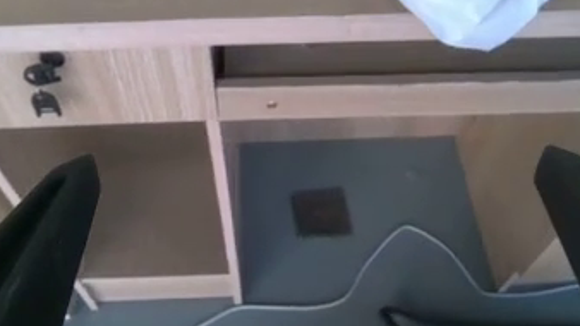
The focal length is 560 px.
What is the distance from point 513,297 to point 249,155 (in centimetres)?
60.6

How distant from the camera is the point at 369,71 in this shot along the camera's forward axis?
0.596 m

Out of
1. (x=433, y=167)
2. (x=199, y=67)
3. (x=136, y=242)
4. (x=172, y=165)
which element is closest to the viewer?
(x=199, y=67)

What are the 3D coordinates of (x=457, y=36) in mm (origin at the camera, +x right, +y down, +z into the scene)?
(126, -94, 444)

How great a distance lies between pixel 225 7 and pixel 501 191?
29.68 inches

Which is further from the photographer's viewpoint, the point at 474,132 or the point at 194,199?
the point at 474,132

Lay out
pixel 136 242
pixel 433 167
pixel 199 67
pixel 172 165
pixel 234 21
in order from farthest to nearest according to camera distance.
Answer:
pixel 433 167, pixel 172 165, pixel 136 242, pixel 199 67, pixel 234 21

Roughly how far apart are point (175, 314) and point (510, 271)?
24.34 inches

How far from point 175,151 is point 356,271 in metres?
0.428

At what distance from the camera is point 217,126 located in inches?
24.89

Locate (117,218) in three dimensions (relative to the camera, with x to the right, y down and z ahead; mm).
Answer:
(-322, 106, 1040)

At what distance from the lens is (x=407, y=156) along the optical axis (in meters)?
1.270

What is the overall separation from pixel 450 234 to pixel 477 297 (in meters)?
0.139

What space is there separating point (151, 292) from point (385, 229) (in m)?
0.478

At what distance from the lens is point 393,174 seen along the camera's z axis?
1243mm

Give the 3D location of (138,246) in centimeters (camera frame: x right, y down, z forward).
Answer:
(-27.6, 15.2, 101.0)

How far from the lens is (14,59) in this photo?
0.508 metres

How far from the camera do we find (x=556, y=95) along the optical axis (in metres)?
0.609

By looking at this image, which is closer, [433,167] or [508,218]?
[508,218]

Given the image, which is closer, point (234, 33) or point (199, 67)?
point (234, 33)

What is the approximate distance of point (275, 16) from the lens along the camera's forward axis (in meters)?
0.479

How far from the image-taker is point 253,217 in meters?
1.165

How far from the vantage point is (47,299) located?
3.86 inches
